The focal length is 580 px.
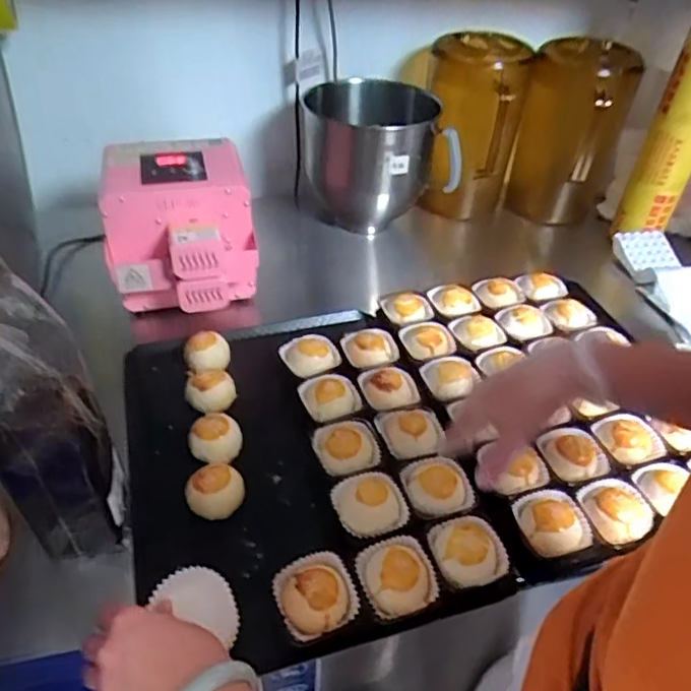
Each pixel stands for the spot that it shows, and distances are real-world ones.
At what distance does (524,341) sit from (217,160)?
1.821 feet

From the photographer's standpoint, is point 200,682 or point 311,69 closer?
point 200,682

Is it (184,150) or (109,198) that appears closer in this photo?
(109,198)

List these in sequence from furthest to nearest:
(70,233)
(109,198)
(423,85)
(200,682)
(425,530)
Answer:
(70,233)
(423,85)
(109,198)
(425,530)
(200,682)

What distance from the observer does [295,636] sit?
1.633 feet

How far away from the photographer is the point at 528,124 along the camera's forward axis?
111.9 centimetres

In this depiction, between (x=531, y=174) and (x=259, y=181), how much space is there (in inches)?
22.47

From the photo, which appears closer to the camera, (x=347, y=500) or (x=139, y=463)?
(x=347, y=500)

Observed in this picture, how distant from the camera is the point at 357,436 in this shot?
0.643 m

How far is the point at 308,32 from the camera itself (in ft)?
3.142

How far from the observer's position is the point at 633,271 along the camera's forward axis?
98.9 cm

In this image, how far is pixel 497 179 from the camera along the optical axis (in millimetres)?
1128

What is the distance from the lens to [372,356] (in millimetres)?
756

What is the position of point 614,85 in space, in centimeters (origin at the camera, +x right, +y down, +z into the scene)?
(44.8, -43.2, 96.4)

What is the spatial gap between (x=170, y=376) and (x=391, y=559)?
40.2 centimetres

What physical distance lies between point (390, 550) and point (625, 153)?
2.877ft

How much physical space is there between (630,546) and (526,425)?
0.798 ft

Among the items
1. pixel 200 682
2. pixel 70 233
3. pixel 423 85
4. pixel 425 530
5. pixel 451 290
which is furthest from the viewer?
pixel 70 233

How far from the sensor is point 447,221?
3.747 feet

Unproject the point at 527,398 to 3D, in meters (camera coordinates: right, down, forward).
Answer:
(0.138, 0.040, 0.439)

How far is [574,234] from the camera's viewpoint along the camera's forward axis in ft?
3.891

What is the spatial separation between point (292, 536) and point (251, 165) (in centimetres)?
66.7

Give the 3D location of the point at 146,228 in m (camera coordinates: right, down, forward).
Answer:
(-0.274, -0.162, 0.799)
